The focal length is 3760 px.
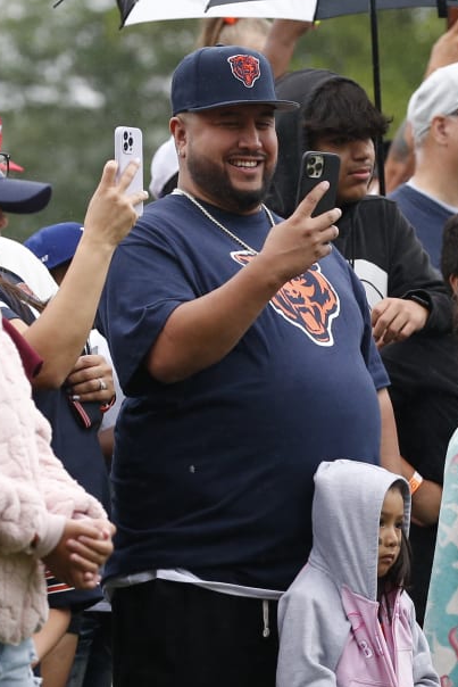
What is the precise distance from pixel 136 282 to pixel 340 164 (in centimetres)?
94

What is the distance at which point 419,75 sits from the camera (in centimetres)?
6092

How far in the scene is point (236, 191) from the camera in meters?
10.0

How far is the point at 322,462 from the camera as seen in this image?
9657 mm

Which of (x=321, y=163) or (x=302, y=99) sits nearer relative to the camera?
(x=321, y=163)

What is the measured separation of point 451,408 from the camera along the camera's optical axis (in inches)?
467

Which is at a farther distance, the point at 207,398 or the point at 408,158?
the point at 408,158

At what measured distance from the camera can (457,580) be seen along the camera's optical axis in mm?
10943

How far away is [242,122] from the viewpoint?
32.9ft

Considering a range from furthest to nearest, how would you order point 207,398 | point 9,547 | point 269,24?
point 269,24 > point 207,398 > point 9,547

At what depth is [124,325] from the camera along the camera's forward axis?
31.5ft

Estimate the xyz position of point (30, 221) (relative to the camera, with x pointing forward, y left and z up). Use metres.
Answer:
(37.78, 1.99, 1.22)

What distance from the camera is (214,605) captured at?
958 cm

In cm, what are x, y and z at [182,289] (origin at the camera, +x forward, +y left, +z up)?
(969, 12, 14)

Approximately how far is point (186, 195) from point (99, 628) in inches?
116

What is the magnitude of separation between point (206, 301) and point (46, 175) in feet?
211

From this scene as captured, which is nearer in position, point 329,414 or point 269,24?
point 329,414

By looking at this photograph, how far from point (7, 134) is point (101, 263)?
6818 cm

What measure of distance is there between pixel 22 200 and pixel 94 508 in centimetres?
69

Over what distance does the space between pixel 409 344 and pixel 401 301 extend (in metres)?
0.37

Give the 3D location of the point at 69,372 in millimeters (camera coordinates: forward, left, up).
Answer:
(9714, 410, -75)

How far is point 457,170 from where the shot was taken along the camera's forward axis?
13661 mm

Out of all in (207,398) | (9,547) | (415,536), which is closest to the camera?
(9,547)
